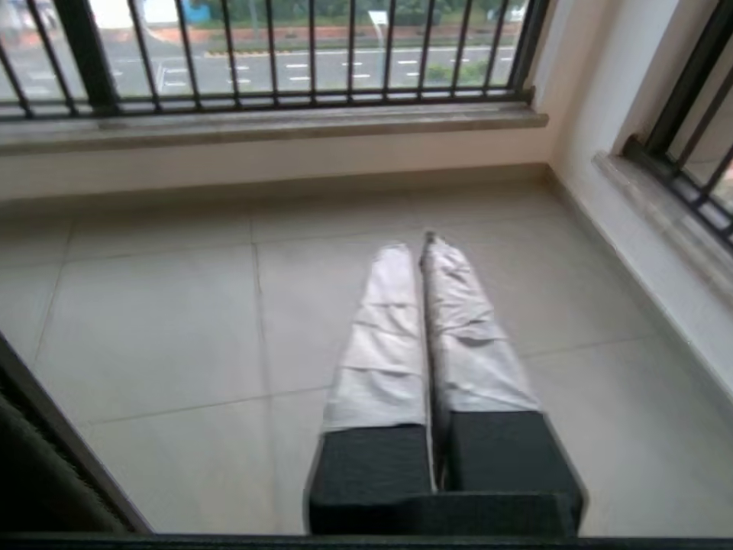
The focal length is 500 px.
Find the distance between the surface at (x=335, y=284) and the surface at (x=223, y=349).
Answer: 0.4 m
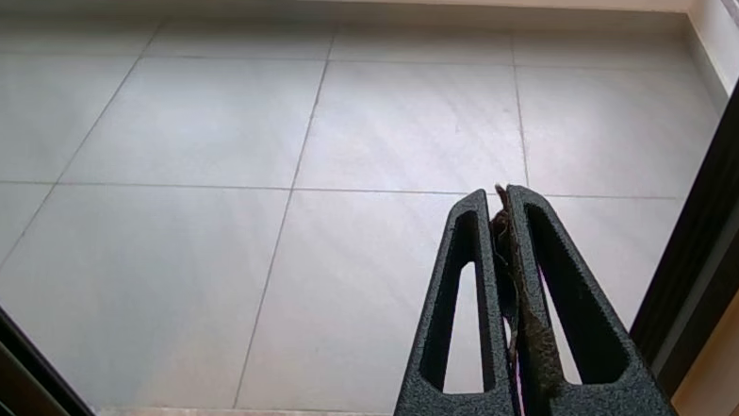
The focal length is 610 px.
Find the distance between the surface at (x=544, y=89) and the surface at (x=580, y=197).
Answer: 0.5 m
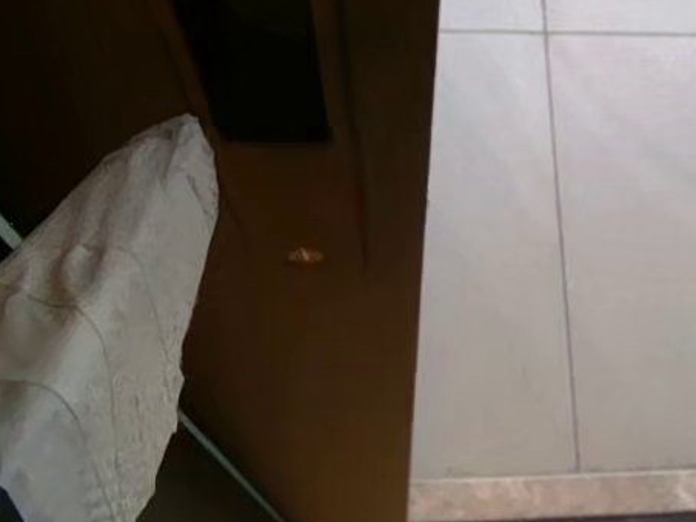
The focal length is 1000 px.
Find the distance between the surface at (x=445, y=316) and the surface at (x=693, y=475).
Answer: 0.3 m
